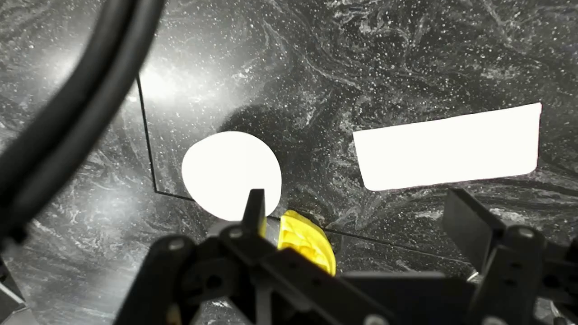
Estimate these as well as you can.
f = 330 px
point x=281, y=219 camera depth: 45.3 centimetres
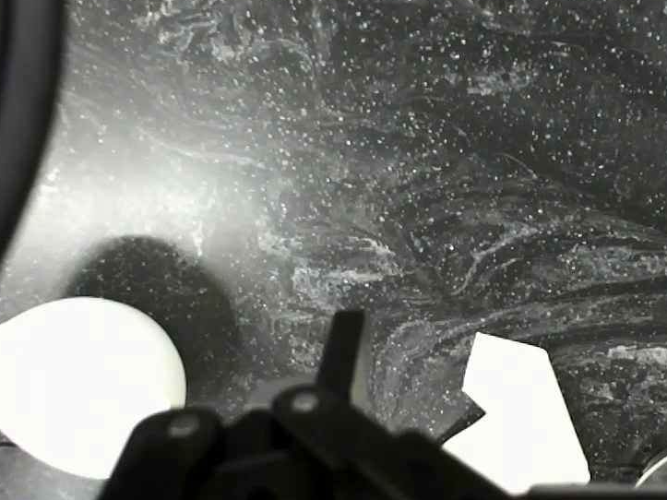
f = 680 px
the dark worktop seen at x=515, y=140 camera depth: 31.0 centimetres
